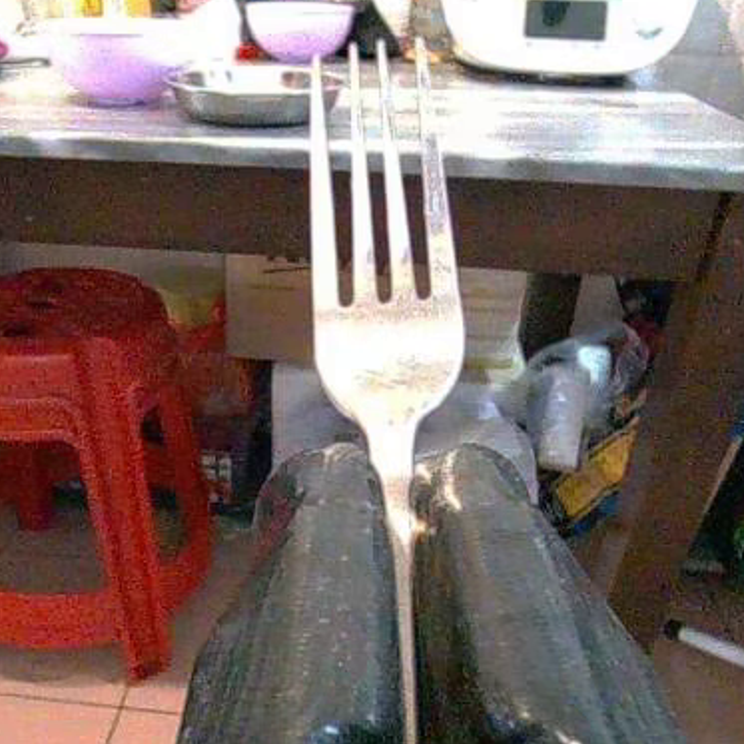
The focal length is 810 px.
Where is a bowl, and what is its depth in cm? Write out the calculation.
Pixel: (296, 30)
Edges: (250, 31), (350, 31)
Size in pixels = 350 - 250 = 100 px
Physical size ≈ 12.6 cm
Distance = focal length * physical size / size in pixels = 810 * 12.6 / 100 = 102.1 cm
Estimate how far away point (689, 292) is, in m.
0.680
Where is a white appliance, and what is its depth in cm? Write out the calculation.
Pixel: (517, 20)
Edges: (447, 23), (689, 23)
Size in pixels = 689 - 447 = 242 px
Physical size ≈ 26.1 cm
Distance = focal length * physical size / size in pixels = 810 * 26.1 / 242 = 87.4 cm
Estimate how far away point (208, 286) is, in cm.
121.5
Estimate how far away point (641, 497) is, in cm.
77.4
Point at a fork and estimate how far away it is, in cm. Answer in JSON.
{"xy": [389, 358], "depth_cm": 11.9}
